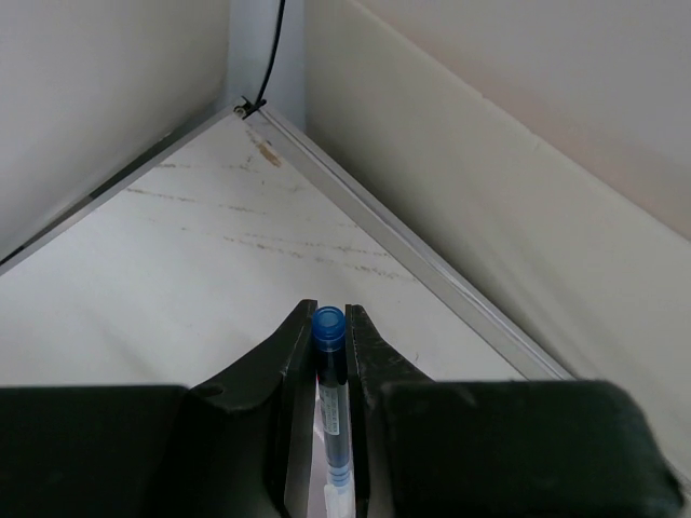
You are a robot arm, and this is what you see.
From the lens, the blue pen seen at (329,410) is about 149 millimeters away.
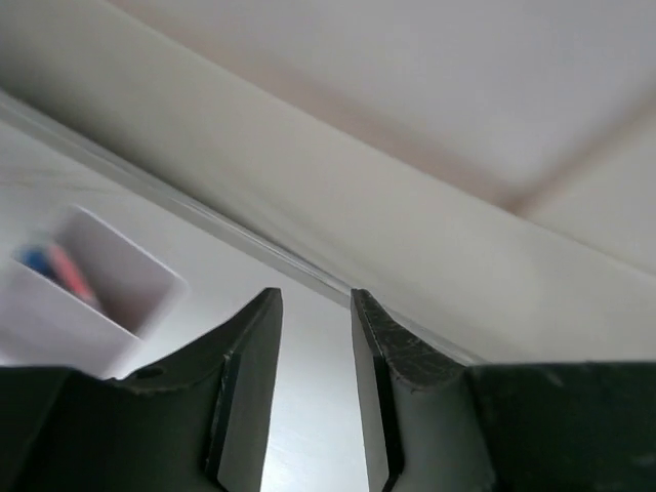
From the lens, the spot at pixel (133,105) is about 447 millimeters away.
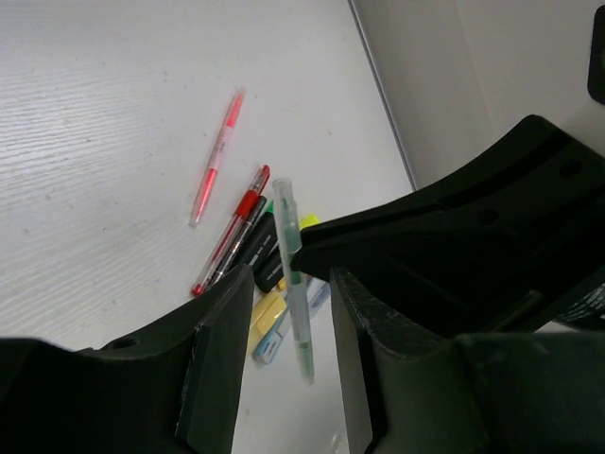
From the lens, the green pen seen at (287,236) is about 161 millimeters away.
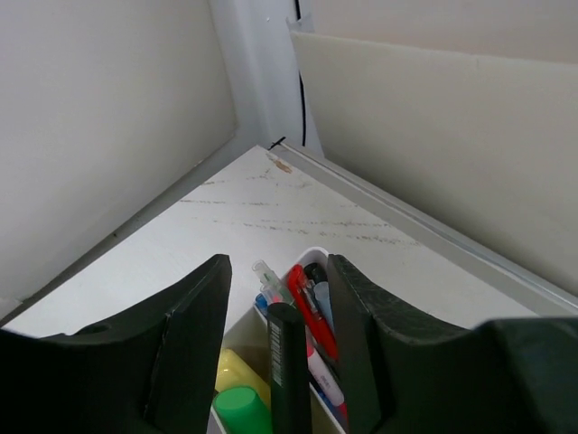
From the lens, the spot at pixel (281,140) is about 507 millimeters away.
